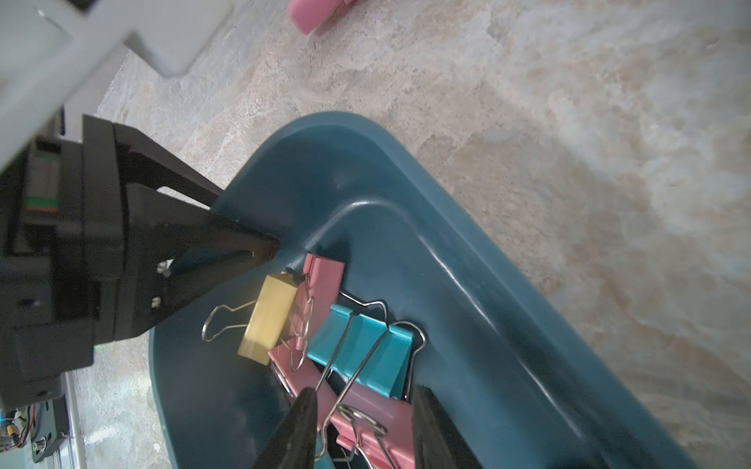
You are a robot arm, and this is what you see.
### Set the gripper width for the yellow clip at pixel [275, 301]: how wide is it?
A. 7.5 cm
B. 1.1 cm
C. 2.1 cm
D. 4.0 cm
C.

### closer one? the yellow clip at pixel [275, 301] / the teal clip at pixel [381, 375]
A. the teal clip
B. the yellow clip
A.

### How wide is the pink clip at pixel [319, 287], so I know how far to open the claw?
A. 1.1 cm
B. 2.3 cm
B.

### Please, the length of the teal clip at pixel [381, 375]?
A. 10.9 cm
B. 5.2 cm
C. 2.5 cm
B.

